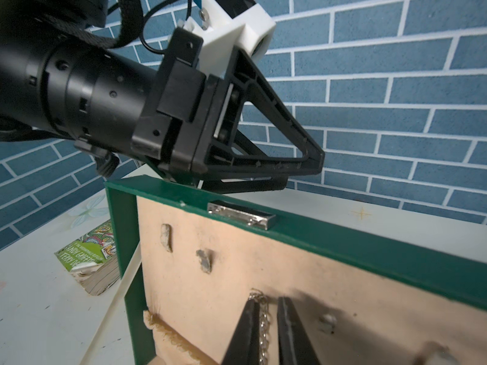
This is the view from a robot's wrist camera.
The end effector points straight at the box located at x=407, y=298 after shifting 2 inches to the right and 1 inch up.
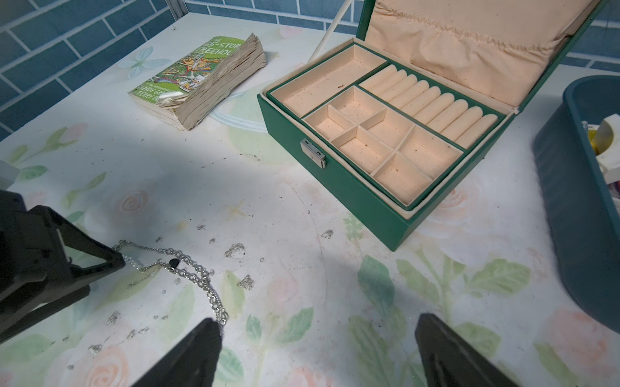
The end effector points straight at the lid located at x=487, y=43 after shifting 7 inches to the right and 5 inches up.
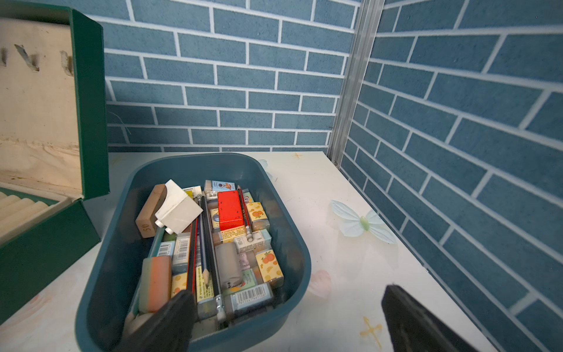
The end effector points straight at the box located at x=53, y=144 after shifting 11 inches to the left and 1 inch up.
